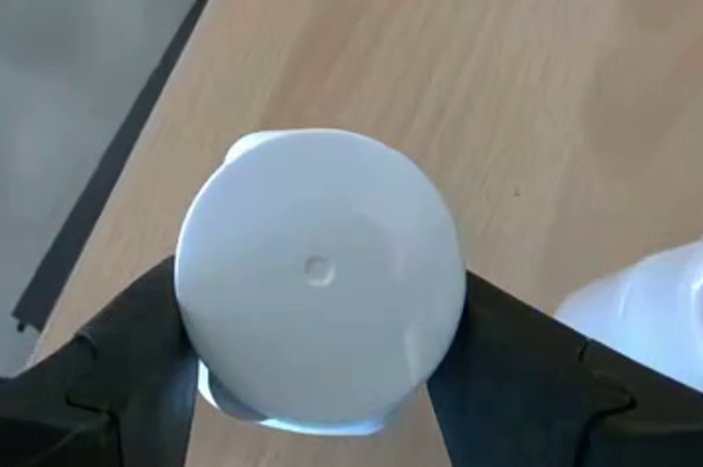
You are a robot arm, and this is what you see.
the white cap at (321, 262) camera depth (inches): 3.2
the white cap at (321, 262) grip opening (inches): 1.5
